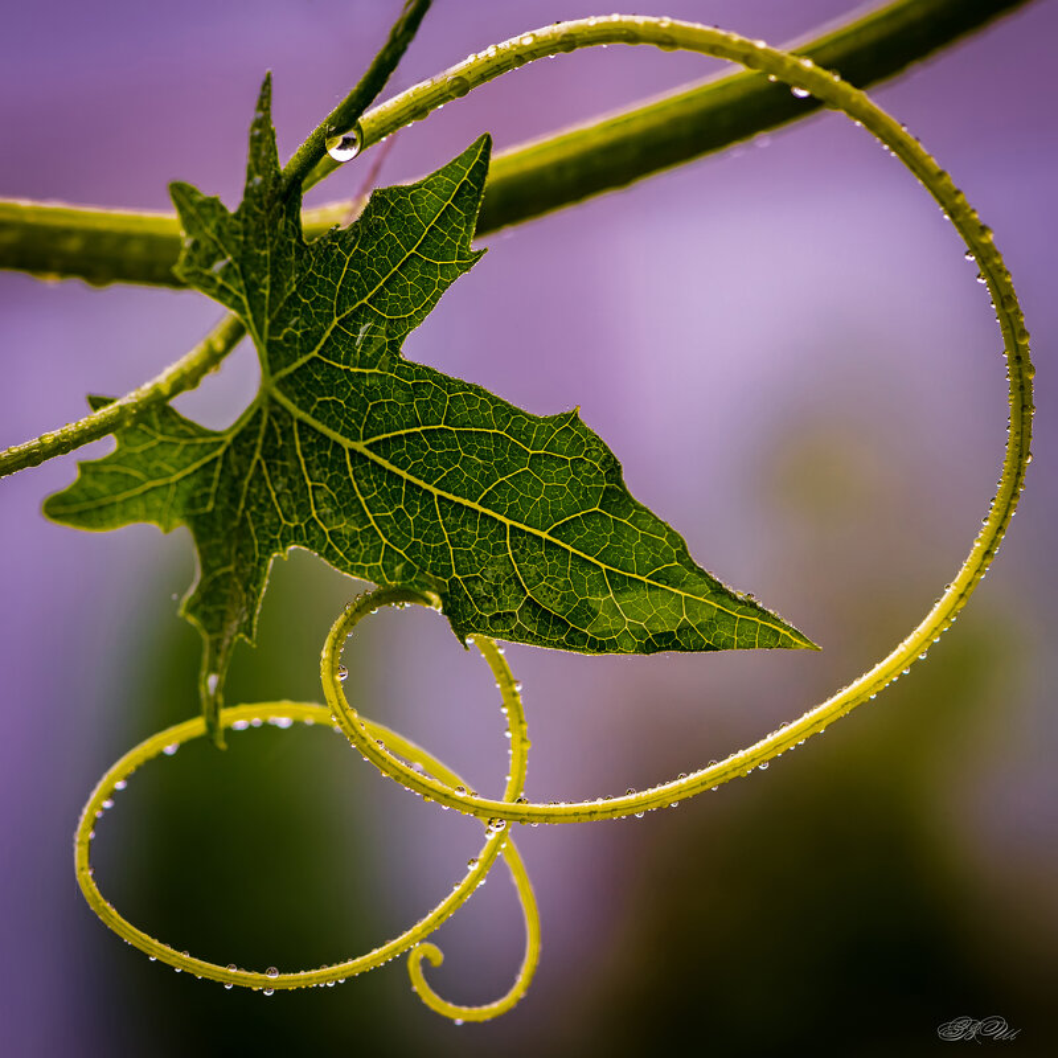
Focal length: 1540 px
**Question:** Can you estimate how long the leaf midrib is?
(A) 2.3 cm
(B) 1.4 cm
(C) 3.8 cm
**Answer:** (C) 3.8 cm

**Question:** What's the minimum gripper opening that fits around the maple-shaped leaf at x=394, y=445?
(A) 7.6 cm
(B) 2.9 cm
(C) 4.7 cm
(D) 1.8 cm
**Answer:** (C) 4.7 cm

